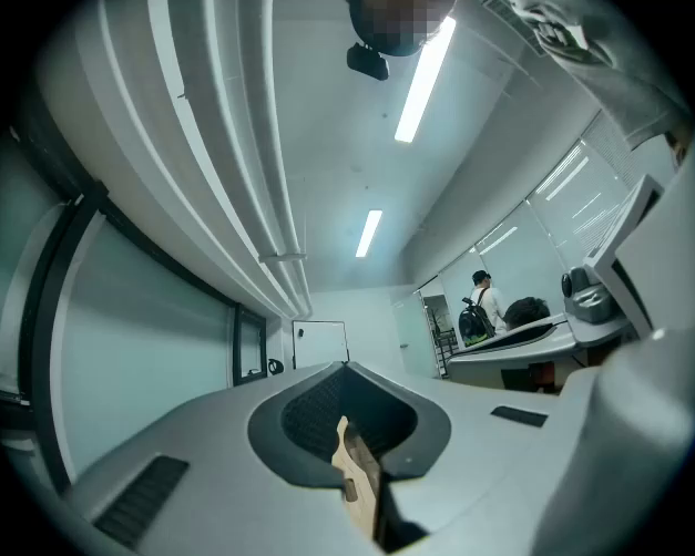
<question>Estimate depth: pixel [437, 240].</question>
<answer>Somewhere near 328.1 centimetres.</answer>
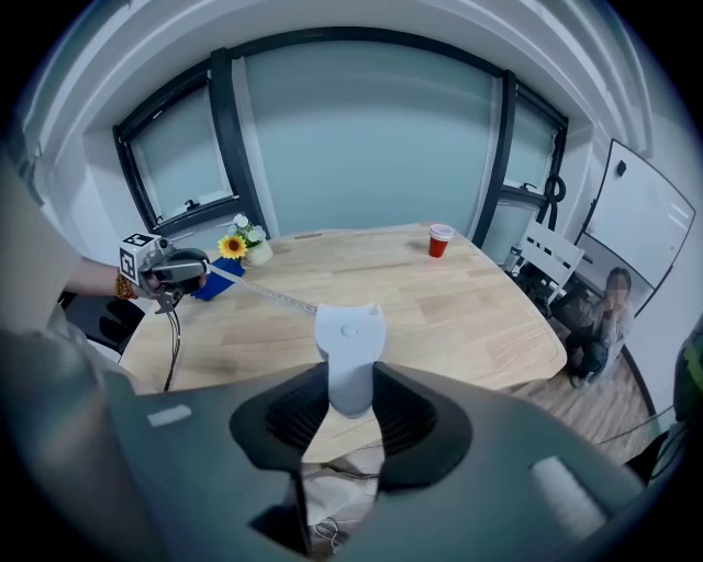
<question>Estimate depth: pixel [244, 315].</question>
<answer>Somewhere near 39.8 centimetres.</answer>
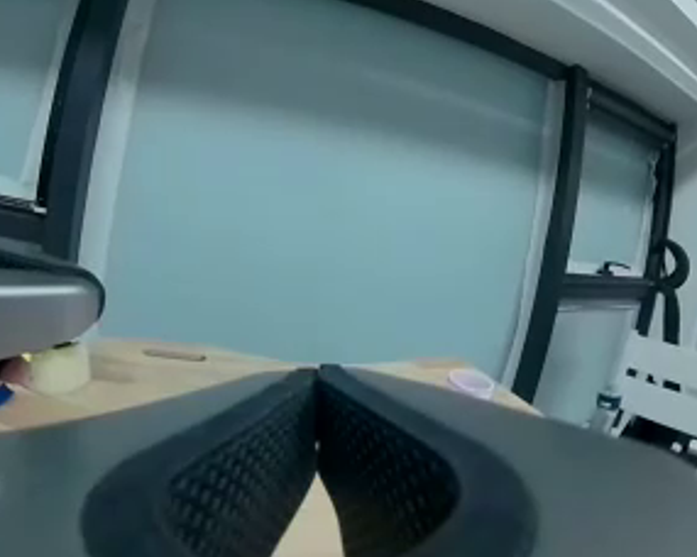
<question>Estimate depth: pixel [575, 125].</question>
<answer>Somewhere near 125.6 centimetres.</answer>
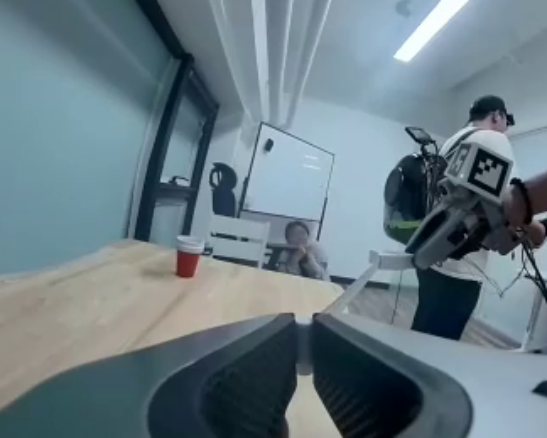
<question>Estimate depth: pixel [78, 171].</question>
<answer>Somewhere near 95.2 centimetres.</answer>
